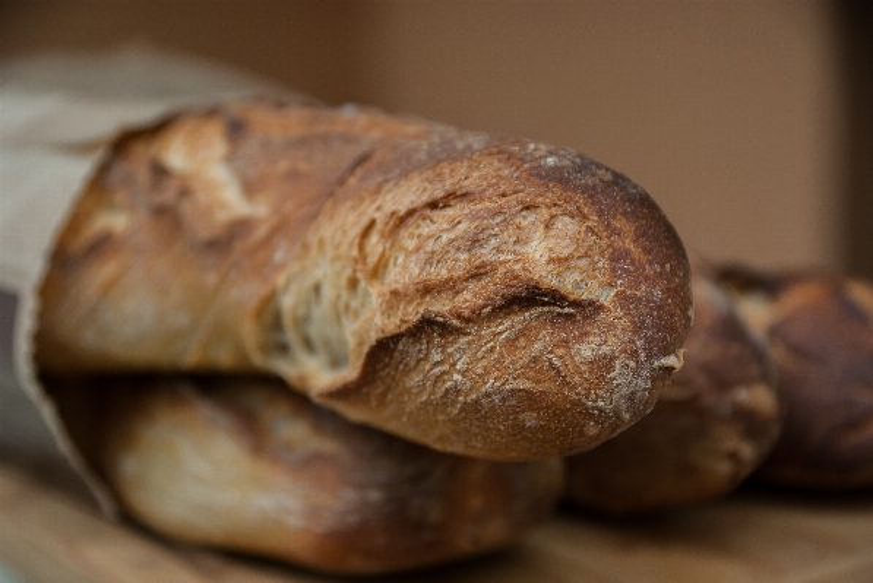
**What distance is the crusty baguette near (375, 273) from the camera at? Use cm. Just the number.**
32.1

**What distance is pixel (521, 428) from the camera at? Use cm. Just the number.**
30.1

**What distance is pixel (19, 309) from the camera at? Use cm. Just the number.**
40.8

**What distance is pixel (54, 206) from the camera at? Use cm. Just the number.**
42.0

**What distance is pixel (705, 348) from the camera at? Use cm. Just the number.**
38.8

